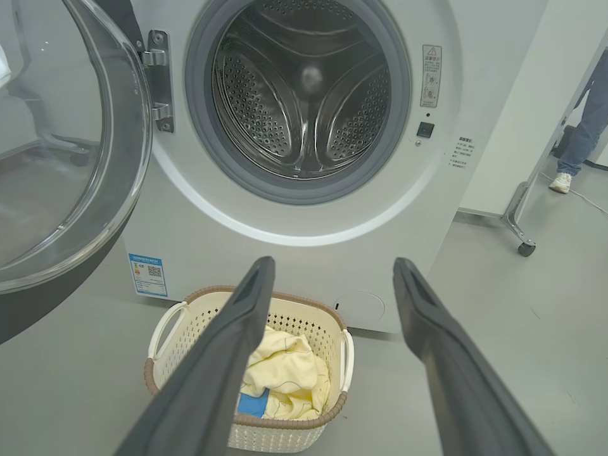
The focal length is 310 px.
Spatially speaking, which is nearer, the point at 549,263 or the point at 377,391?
the point at 377,391

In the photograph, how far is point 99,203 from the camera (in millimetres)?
395

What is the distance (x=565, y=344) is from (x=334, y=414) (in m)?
0.811

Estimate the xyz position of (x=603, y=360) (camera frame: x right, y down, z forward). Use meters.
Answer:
(0.838, 0.371, 0.747)

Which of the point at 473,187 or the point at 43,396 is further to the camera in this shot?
the point at 473,187

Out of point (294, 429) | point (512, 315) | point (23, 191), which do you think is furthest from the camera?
point (512, 315)

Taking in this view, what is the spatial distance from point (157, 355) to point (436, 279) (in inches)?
31.99

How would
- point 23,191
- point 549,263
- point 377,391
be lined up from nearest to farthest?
1. point 23,191
2. point 377,391
3. point 549,263

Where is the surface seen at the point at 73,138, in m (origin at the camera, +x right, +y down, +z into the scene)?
(-0.254, -0.099, 0.361)

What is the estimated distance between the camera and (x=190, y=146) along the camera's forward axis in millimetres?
539

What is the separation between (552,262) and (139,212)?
4.785 feet

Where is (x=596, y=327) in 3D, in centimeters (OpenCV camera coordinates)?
(92.8, 31.4, 86.2)

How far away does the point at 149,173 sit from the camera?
0.550 m

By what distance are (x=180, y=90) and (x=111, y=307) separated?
0.507 meters

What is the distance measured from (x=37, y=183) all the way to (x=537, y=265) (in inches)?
57.43

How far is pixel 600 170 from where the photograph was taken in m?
2.950

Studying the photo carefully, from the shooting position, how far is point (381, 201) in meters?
0.550

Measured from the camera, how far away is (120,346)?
0.635 metres

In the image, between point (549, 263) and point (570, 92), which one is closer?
point (570, 92)

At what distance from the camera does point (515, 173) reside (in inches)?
46.98

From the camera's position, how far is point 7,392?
20.89 inches

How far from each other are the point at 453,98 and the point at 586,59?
3.214 feet

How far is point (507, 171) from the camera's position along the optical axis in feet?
3.907
